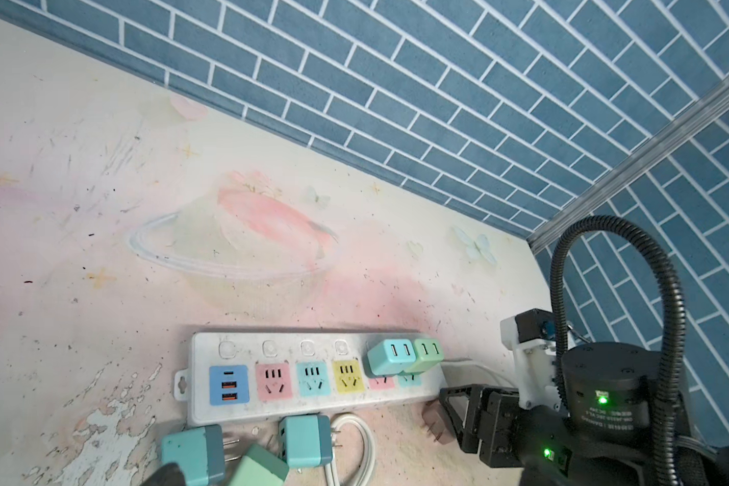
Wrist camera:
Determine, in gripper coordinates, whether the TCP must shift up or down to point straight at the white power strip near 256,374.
Down
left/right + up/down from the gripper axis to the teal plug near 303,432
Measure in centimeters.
Left 4.1 centimeters; down 18.5 centimeters
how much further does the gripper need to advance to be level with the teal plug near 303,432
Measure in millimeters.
172 millimeters
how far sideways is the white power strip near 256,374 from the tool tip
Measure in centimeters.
Left 8.8 centimeters
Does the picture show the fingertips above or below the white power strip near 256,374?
Below
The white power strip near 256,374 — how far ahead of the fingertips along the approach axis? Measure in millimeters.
199 millimeters
